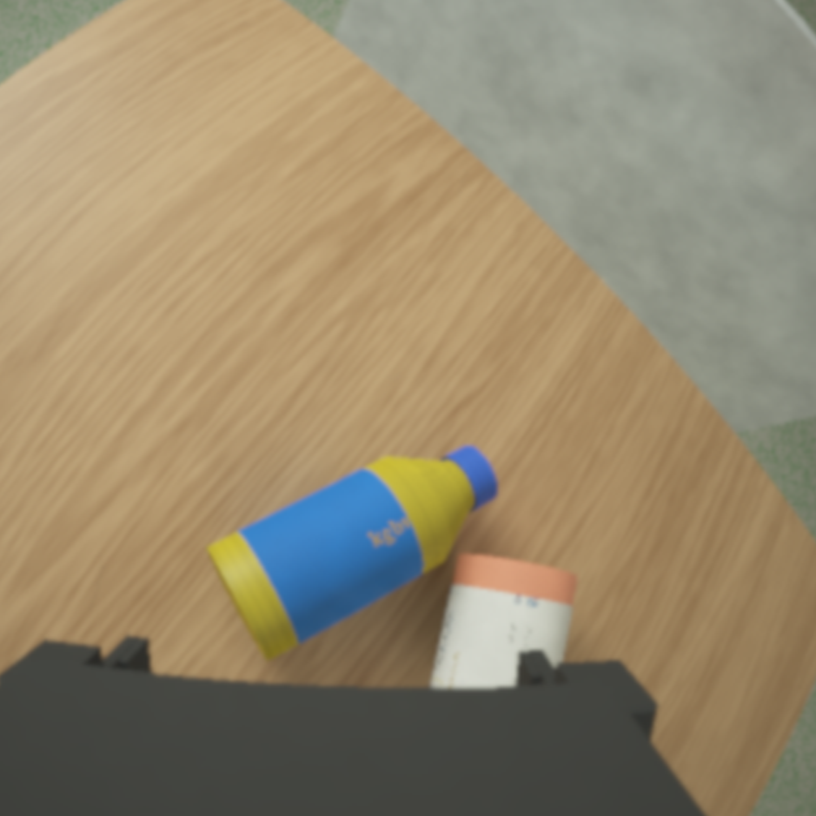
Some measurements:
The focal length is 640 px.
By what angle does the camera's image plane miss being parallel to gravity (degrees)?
66
